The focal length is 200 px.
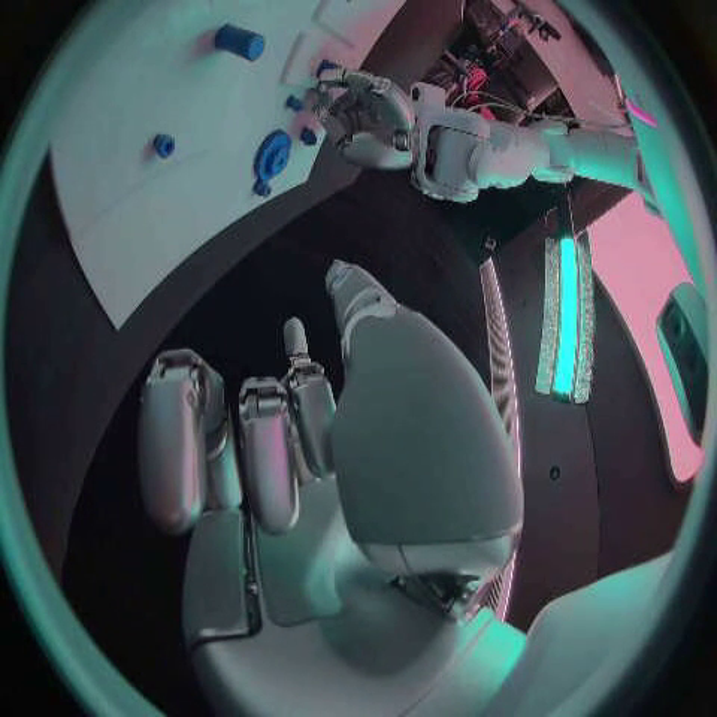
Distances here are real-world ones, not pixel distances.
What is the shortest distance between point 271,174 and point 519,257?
111.50 inches

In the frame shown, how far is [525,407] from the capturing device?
1.19 metres

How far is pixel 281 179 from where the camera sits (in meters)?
0.28

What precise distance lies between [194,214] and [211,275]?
5.39 inches

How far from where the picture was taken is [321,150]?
328 millimetres

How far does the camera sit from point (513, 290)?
5.797 feet

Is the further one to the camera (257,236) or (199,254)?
(257,236)

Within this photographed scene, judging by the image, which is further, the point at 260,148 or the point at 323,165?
the point at 323,165

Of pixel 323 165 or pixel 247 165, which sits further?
pixel 323 165

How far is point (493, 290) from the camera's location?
1998 mm

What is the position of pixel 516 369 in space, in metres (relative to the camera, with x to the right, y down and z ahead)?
(1.392, 0.082, 1.384)

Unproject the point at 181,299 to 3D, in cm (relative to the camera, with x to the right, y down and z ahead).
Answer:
(-25.8, -7.0, 23.3)

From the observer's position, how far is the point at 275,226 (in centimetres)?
40.3

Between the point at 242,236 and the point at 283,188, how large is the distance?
0.336ft

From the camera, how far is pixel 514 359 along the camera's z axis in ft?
4.72

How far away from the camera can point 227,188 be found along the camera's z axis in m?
0.19

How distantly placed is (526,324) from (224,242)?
2.20 meters

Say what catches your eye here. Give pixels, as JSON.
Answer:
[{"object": "board", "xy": [142, 224]}]
